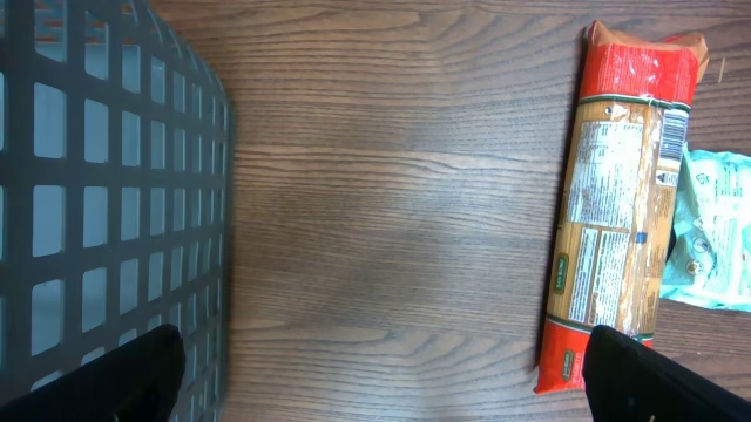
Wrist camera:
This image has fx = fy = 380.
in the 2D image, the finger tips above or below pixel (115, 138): below
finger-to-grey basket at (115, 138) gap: 17.7cm
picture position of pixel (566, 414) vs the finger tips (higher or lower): lower
